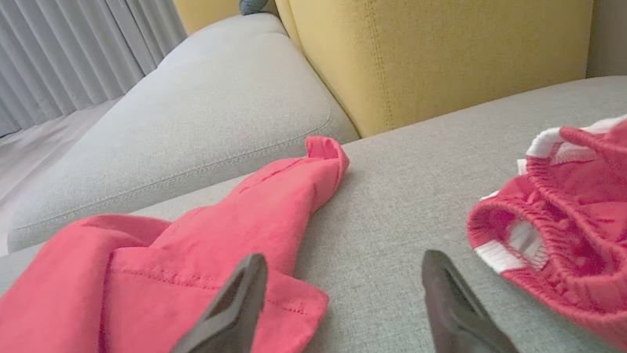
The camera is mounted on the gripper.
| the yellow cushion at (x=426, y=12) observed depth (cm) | 46.0 |
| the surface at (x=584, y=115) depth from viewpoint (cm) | 30.8 |
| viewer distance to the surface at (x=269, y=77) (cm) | 81.7 |
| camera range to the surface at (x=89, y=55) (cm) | 345.8 |
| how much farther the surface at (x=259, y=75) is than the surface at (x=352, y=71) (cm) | 26.6 |
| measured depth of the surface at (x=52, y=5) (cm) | 328.7 |
